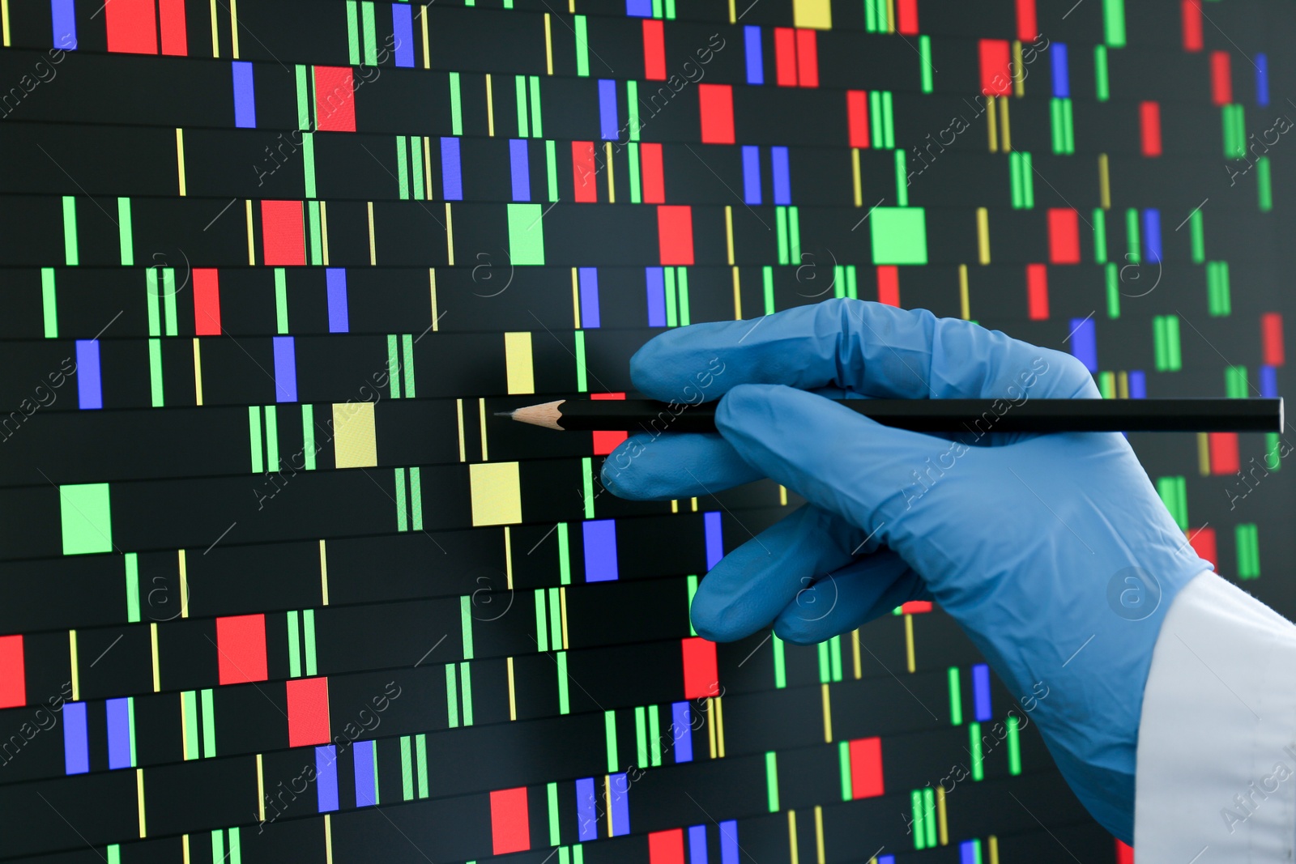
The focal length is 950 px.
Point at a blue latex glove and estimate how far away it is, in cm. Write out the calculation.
Location: (928, 512)
Endpoints: (654, 341), (1151, 652)
Size in pixels = sqrt((1151 - 654)**2 + (652 - 341)**2) = 586 px
Real size ~ 13.8 cm
Distance = focal length * real size / size in pixels = 950 * 13.8 / 586 = 22.4 cm
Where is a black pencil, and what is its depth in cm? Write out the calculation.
Location: (940, 417)
Endpoints: (512, 417), (1276, 417)
Size in pixels = 1276 - 512 = 764 px
Real size ~ 16.7 cm
Distance = focal length * real size / size in pixels = 950 * 16.7 / 764 = 20.8 cm
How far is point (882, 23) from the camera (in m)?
0.290
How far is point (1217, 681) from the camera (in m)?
0.202
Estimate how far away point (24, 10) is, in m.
0.233
